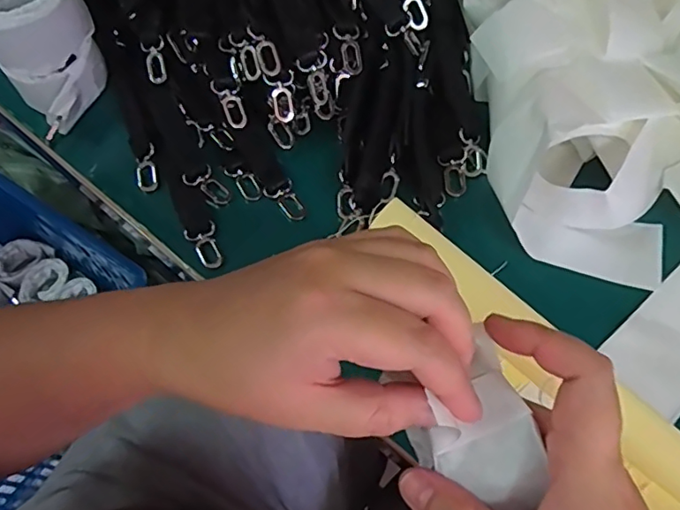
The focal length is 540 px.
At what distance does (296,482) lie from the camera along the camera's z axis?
465mm

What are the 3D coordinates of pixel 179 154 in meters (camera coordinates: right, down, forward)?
(-0.143, -0.090, 0.472)

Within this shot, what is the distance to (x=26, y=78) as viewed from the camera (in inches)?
18.48

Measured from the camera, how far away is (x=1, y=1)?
1.495 ft

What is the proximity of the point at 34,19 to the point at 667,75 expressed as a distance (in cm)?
52.9

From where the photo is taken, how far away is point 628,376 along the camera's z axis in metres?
0.398

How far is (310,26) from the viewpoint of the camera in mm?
449

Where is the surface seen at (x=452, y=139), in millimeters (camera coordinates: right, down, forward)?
(97, -101, 477)

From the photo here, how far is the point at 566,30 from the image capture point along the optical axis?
18.08 inches

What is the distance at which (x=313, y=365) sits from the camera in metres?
0.190

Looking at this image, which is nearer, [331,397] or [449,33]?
[331,397]

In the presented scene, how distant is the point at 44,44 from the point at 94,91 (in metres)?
0.062

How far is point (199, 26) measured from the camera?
44.7 centimetres

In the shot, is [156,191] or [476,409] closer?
[476,409]

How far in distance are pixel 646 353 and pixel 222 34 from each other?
1.351 ft

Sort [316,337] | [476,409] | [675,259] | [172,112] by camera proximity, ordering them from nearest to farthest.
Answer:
[316,337]
[476,409]
[675,259]
[172,112]

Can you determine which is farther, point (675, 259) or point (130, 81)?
point (130, 81)

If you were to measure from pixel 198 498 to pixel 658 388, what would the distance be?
0.343 metres

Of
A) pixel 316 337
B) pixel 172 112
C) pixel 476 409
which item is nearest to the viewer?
pixel 316 337

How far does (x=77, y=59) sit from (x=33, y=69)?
0.039 m

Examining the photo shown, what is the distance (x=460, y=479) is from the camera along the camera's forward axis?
215 mm

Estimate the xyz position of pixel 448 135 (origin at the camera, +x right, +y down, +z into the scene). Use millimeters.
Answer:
(94, -105, 480)

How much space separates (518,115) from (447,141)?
0.068 metres
